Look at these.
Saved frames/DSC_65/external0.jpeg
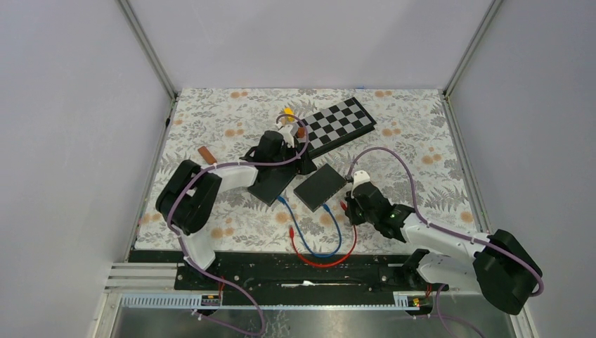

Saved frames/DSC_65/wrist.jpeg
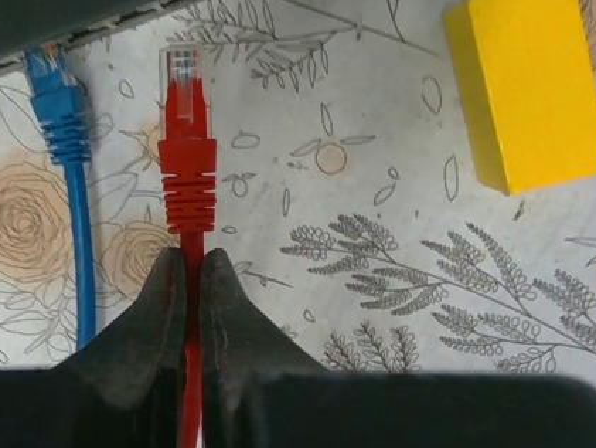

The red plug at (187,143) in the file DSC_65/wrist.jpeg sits 13.3 cm from the camera.
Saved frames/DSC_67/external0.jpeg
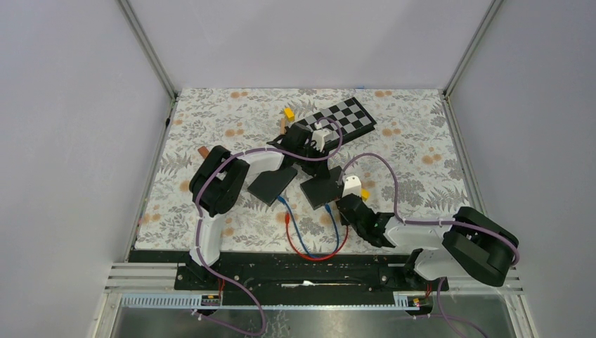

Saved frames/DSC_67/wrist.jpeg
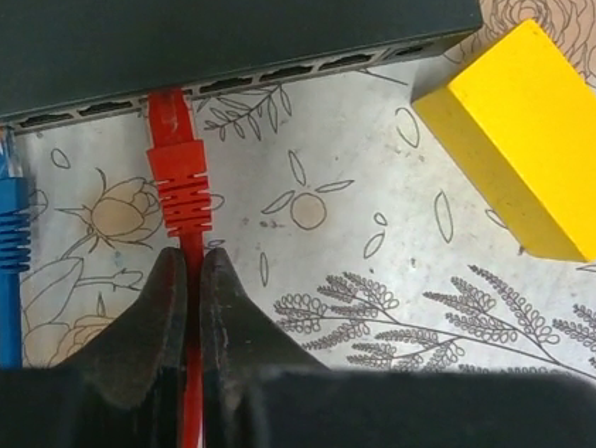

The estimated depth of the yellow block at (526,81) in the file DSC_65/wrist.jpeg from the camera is 15.7 cm.
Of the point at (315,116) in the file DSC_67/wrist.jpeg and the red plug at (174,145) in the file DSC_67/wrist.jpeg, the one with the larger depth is the point at (315,116) in the file DSC_67/wrist.jpeg.
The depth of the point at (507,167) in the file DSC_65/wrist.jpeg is 16.1 cm.
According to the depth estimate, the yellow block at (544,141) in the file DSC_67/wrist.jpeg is 14.2 cm from the camera.
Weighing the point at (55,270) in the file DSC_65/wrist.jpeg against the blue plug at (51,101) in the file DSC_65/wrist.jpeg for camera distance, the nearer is the blue plug at (51,101) in the file DSC_65/wrist.jpeg.
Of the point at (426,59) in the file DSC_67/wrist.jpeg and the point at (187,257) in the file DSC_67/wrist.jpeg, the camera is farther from the point at (426,59) in the file DSC_67/wrist.jpeg.
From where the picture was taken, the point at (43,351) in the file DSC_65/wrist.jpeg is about 19.3 cm away.
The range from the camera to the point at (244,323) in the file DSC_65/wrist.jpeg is 9.6 cm.
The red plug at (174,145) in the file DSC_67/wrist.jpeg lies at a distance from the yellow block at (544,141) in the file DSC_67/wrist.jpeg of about 8.1 cm.
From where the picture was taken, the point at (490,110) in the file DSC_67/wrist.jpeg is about 14.0 cm away.
